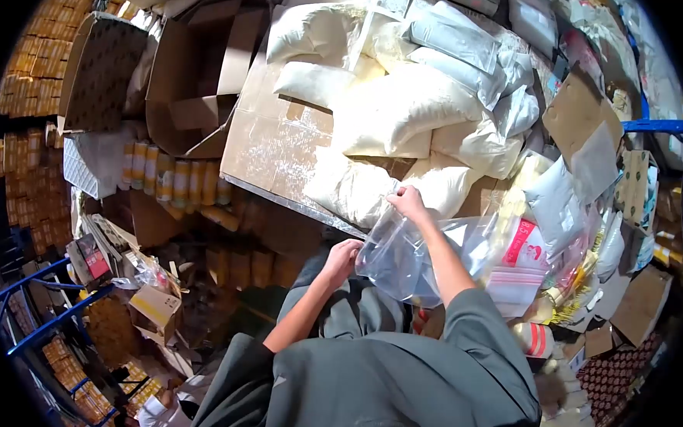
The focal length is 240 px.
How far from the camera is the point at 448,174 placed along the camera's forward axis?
59.5 centimetres

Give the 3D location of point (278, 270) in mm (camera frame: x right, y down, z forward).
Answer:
(-455, 418, 1653)

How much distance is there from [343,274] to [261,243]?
1217mm

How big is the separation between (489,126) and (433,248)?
15.21 inches

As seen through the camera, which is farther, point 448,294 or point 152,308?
point 152,308

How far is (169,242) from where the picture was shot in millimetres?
1221

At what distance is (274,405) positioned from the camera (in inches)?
7.50

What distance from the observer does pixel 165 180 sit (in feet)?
2.820

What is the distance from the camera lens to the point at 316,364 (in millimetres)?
272

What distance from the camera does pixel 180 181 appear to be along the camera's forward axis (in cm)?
91.7

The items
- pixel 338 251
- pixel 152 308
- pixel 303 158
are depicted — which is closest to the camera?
pixel 338 251

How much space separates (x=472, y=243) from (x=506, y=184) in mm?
233

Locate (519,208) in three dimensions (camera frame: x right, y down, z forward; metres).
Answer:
(0.517, -0.011, 0.546)

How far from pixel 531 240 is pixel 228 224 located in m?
1.400

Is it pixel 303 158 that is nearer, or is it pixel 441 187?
pixel 441 187

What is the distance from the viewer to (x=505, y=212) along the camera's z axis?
2.042 ft

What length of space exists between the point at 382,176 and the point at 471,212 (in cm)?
34.9

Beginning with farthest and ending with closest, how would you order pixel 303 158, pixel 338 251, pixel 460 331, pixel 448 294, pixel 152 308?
pixel 152 308
pixel 303 158
pixel 338 251
pixel 448 294
pixel 460 331

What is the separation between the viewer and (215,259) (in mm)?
1330

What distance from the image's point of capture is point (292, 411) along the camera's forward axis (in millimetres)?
183

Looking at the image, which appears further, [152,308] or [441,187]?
[152,308]

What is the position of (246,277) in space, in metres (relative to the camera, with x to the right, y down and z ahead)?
(-0.637, 0.436, 1.466)

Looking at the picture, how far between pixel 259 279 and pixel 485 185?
1.461 m
